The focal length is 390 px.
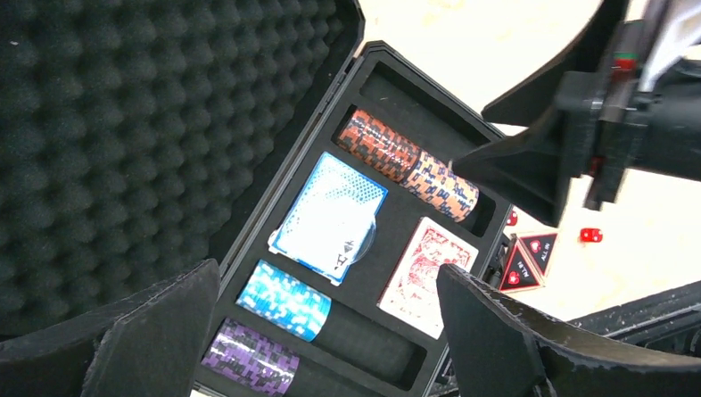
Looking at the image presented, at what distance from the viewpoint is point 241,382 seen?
11.36 inches

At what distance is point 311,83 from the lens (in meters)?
0.34

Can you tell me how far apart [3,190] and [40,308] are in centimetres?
7.3

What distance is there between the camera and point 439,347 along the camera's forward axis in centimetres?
34.9

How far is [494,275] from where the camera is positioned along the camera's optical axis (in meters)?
0.41

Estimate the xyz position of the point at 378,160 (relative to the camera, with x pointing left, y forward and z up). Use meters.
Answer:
(-0.024, 0.334, 0.033)

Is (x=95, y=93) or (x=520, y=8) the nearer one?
(x=95, y=93)

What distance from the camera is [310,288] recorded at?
31.4 centimetres

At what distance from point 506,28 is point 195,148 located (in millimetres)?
398

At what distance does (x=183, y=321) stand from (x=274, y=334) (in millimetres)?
206

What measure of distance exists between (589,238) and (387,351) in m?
0.30

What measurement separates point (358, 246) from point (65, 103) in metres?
0.22

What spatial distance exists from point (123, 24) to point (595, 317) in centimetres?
56.3

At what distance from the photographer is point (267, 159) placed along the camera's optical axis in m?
0.32

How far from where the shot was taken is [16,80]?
17.3 centimetres

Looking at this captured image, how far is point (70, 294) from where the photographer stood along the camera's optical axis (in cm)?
22.5

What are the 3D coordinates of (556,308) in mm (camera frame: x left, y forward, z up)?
(-249, 461, -132)

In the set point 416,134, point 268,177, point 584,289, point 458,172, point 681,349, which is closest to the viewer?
point 458,172

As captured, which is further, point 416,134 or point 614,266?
point 614,266

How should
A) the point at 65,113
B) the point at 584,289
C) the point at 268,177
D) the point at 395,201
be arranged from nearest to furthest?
the point at 65,113 → the point at 268,177 → the point at 395,201 → the point at 584,289

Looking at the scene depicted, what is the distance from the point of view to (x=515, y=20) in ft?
1.55

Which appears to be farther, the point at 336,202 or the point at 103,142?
the point at 336,202

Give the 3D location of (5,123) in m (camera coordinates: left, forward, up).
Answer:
(0.159, 0.175, 0.035)
